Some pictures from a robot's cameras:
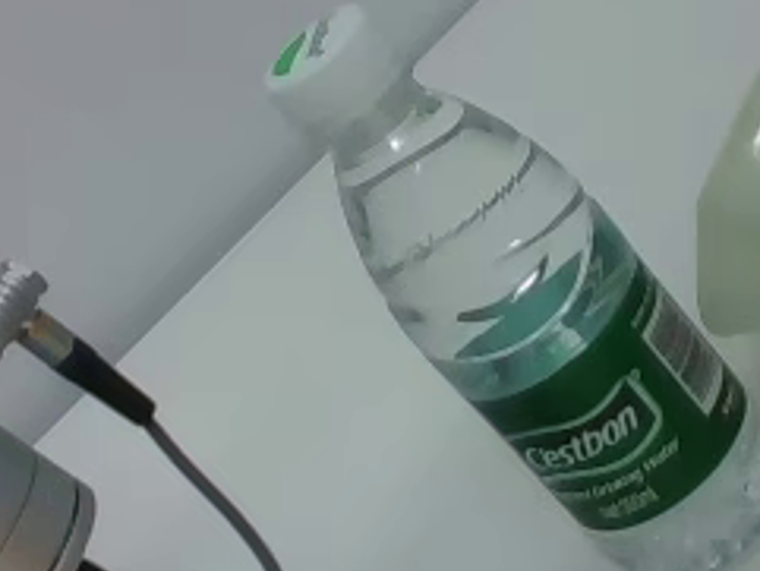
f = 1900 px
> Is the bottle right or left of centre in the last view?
right
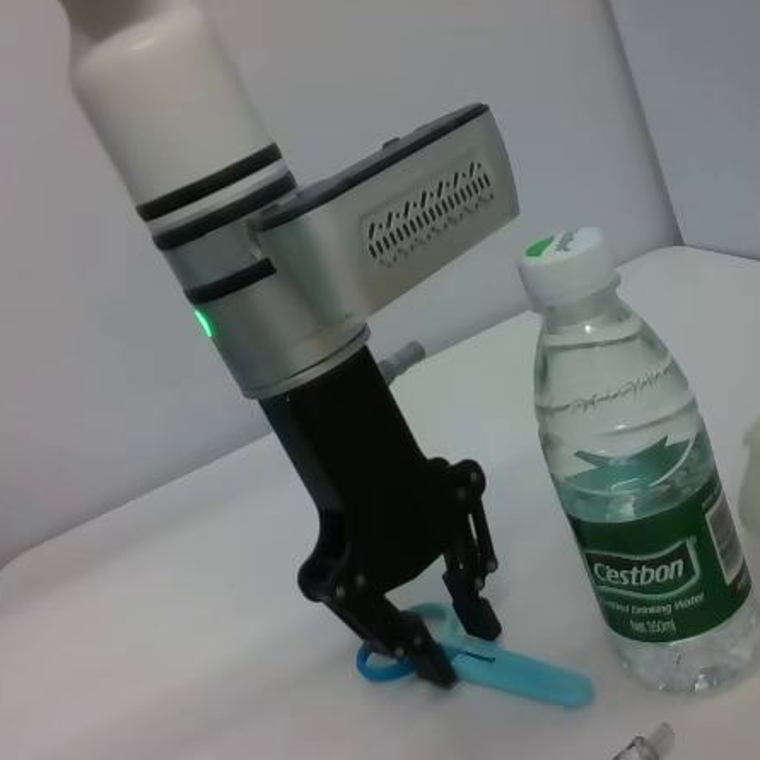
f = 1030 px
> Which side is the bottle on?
right
